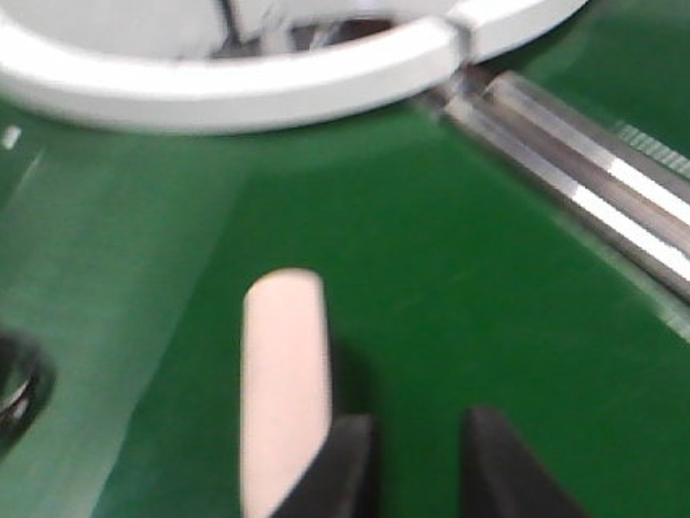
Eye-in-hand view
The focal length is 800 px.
the spot at pixel (28, 370) depth estimate	0.45 metres.
the spot at pixel (276, 468) depth	0.33 metres.
sensor-to-spot at pixel (515, 200) distance	0.53 metres.
camera range to the spot at pixel (589, 66)	0.64 metres.
